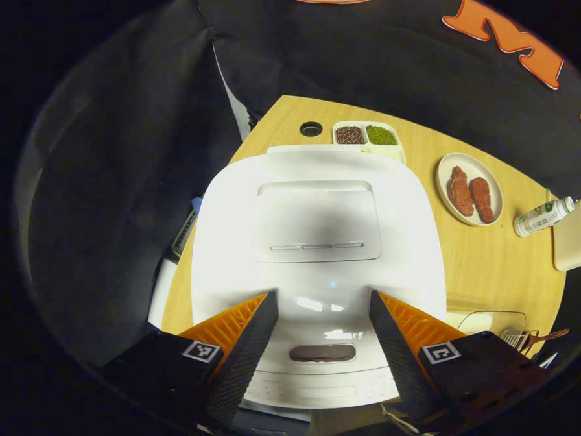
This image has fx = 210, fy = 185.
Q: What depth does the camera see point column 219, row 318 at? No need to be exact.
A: 0.11m.
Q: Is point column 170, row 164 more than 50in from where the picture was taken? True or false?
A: False
